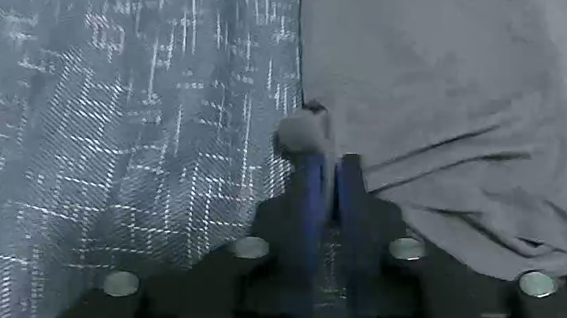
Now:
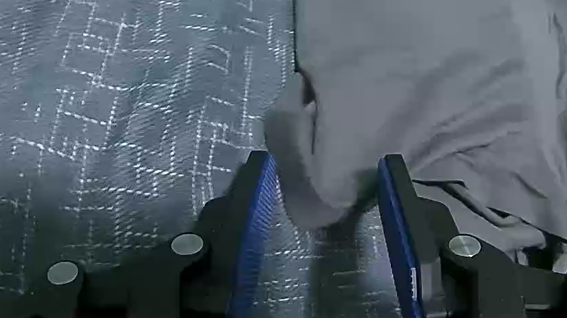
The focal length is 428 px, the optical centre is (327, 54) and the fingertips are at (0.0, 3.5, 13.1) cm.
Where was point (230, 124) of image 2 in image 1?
[227, 178]
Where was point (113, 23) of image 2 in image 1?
[108, 88]
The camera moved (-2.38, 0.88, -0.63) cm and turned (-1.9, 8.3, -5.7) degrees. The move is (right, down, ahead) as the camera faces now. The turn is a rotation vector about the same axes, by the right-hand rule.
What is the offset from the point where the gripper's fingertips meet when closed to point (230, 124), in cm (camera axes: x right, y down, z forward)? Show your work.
In image 1: (227, 178)
Lens distortion: small
Corrected for the turn = (227, 178) rotated by (1.9, -8.3, 5.7) degrees = (148, 154)
Shift in x = 148 - 230 = -82 px
Pixels from centre = 148 - 327 = -179 px
Depth = (focal length * move right - pixels from centre * move ahead) / shift = (428 * (-2.38) - (-179) * (-0.63)) / (-82) = (-1018.64 - 112.77) / (-82) = -1131.41 / (-82) = 13.8 cm
Right of the camera = (x - centre x) * depth / focal length = (230 - 327) * 13.8 / 428 = -3.1 cm
Down from the camera = (y - centre y) * depth / focal length = (124 - 54) * 13.8 / 428 = 2.3 cm
Offset = (right, down, depth) - fingertips = (-3.1, 2.3, 13.8) - (0.0, 3.5, 13.1) = (-3.1, -1.2, 0.7) cm
Would the fingertips close on that exact spot? maybe
